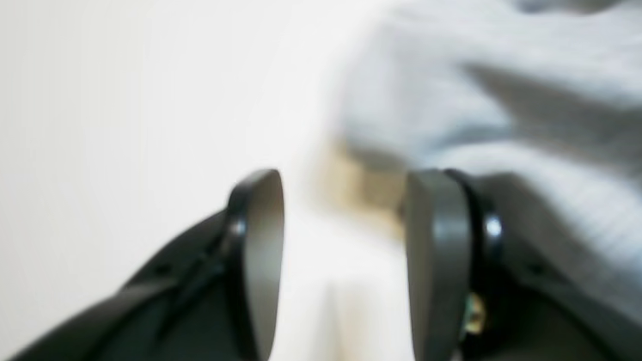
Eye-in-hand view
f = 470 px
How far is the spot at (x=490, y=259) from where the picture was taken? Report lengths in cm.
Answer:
Approx. 8.4 cm
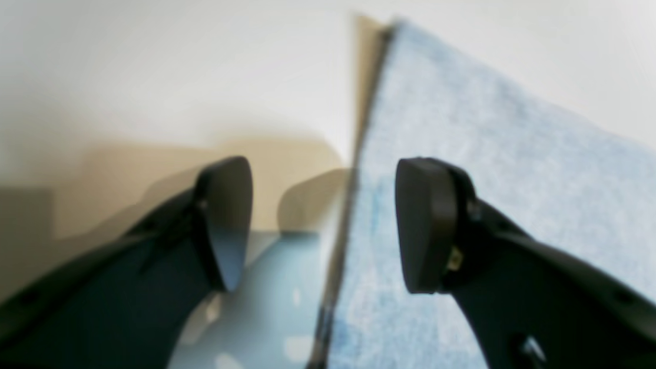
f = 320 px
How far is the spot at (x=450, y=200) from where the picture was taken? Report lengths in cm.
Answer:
Approx. 8.1 cm
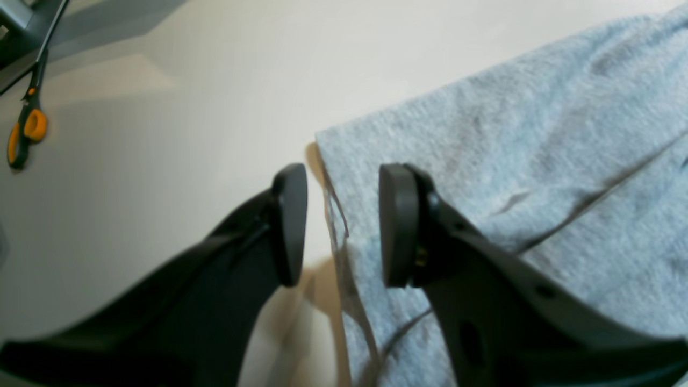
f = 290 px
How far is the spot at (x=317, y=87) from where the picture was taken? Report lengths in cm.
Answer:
Approx. 25.0 cm
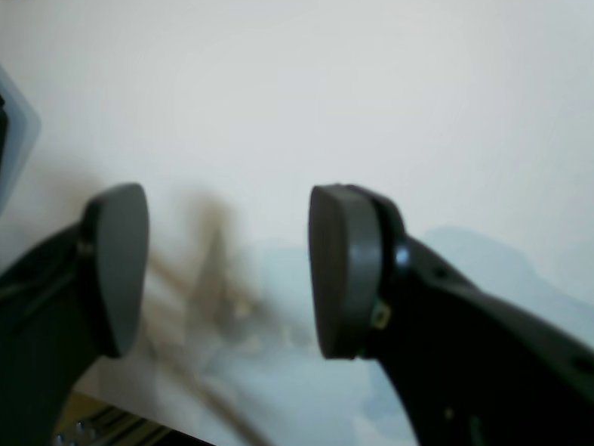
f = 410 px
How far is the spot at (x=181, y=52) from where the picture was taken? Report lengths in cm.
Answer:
Approx. 24.9 cm
